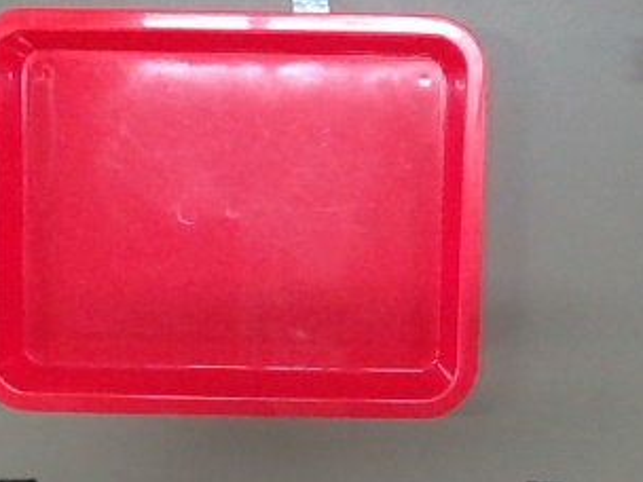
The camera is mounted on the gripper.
Checking: how far is the surface at [201, 478] from my camera right now, in mm? Just the number.

588

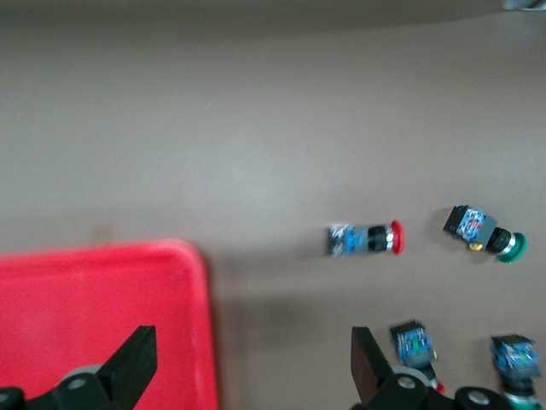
Checking: how far is the surface at [255, 299] from my camera right now, in mm? Just the number.

375

